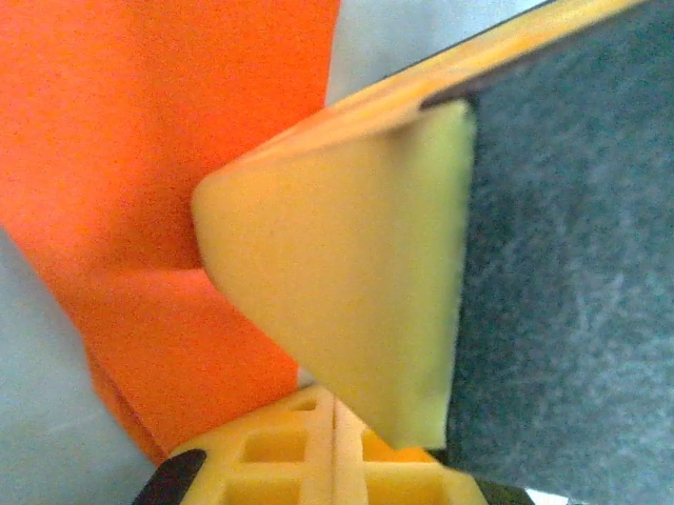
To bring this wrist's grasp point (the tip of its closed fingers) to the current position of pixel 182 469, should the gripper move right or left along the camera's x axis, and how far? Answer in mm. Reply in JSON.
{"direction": "left", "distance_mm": 22}

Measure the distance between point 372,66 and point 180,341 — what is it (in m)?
0.058

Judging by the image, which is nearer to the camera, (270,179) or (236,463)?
(270,179)

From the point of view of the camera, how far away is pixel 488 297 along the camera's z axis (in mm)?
33

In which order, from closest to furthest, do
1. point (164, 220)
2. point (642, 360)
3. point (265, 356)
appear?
1. point (642, 360)
2. point (164, 220)
3. point (265, 356)

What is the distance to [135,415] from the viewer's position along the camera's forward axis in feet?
0.199

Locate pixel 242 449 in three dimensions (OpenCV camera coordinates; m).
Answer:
(-0.014, 0.031, 0.067)

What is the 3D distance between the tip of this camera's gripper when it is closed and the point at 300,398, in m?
0.014

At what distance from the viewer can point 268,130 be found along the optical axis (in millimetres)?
61

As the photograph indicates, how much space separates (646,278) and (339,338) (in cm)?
2.6

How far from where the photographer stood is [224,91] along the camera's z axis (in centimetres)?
5.5

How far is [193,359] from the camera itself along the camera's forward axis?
0.064 meters

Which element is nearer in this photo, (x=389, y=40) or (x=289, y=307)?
(x=289, y=307)

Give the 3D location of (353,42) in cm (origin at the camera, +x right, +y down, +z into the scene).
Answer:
(0.4, -3.6, 7.0)

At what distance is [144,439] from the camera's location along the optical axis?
0.207 feet

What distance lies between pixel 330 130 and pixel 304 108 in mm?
28

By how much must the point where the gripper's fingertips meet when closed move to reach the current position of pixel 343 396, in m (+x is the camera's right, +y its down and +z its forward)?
(0.001, -0.019, -0.049)

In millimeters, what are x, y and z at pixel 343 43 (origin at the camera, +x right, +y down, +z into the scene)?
(2, -36, 69)

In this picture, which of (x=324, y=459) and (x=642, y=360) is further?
(x=324, y=459)

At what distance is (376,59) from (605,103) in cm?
5.7

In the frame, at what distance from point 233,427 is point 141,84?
0.055 meters

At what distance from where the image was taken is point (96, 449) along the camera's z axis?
0.190 ft

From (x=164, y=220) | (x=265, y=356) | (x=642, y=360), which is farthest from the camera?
(x=265, y=356)

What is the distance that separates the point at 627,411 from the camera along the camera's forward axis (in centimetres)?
3.7

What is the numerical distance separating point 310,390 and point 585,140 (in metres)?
0.071

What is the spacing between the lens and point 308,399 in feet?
0.270
